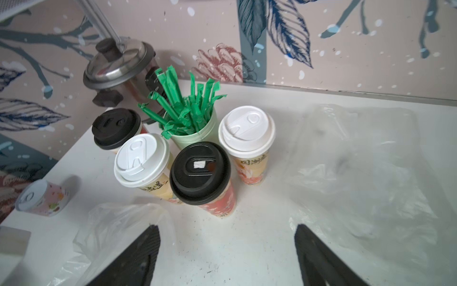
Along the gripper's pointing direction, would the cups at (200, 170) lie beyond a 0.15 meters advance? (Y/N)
N

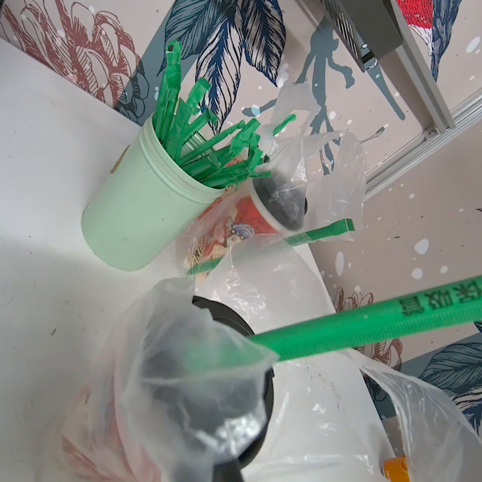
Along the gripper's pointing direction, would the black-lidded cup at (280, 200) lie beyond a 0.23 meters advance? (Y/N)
Y

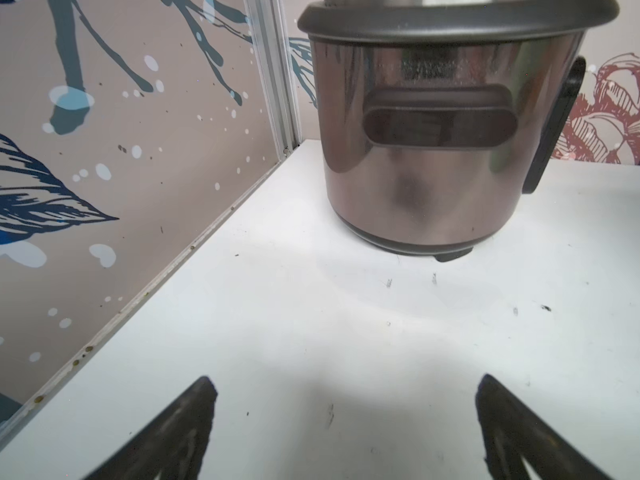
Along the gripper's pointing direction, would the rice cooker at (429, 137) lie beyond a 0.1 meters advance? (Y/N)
N

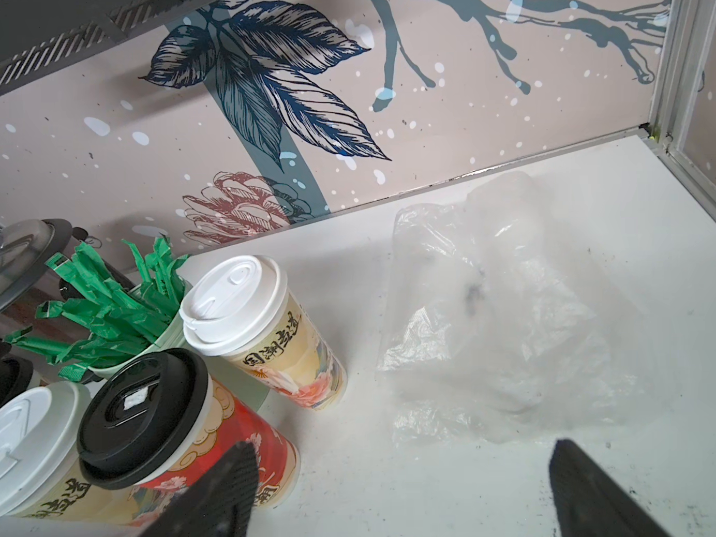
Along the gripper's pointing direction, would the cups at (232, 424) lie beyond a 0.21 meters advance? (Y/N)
N

